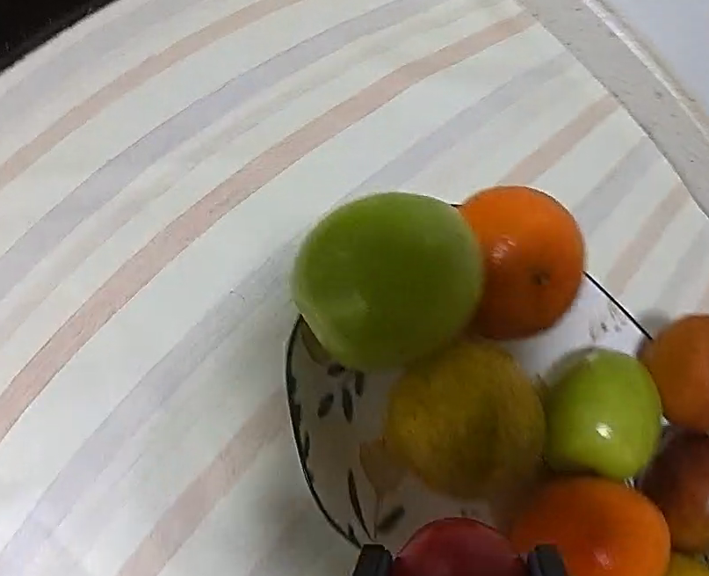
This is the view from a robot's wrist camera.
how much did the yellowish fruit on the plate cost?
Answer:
i can't tell what it cost from a photo.
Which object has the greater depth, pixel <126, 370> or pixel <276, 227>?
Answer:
pixel <276, 227>
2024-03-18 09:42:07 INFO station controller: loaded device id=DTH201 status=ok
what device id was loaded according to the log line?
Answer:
the device id in the log is DTH201.
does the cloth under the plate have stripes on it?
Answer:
yes, the cloth has stripes on it.
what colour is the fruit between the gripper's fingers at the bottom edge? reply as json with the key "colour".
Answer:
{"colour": "red"}
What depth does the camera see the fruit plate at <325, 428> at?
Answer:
Depth: 18.9 cm.
